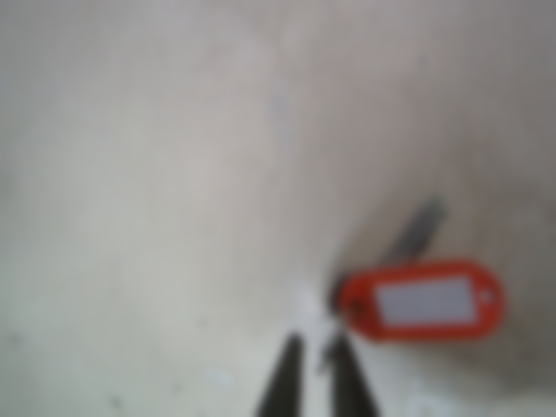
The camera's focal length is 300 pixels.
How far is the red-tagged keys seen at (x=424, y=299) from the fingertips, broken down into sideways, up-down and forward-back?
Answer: Right 0.035 m, up 0.016 m, forward 0.007 m
